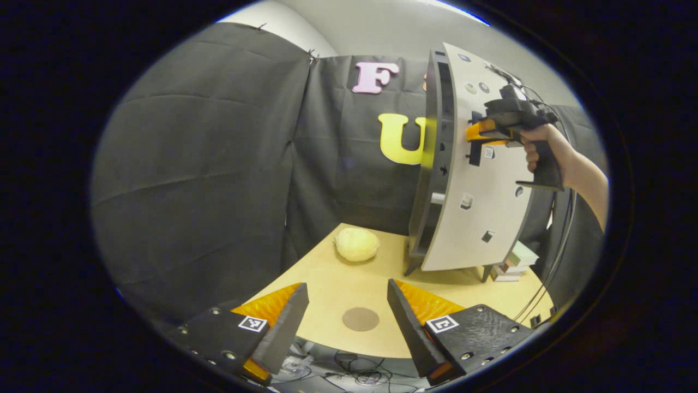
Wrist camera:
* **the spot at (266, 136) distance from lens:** 0.814 m.
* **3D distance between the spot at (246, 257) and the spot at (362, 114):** 1.148 m.
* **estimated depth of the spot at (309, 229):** 1.111 m.
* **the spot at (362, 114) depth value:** 0.914 m.
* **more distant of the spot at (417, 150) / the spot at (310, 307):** The spot at (417, 150).
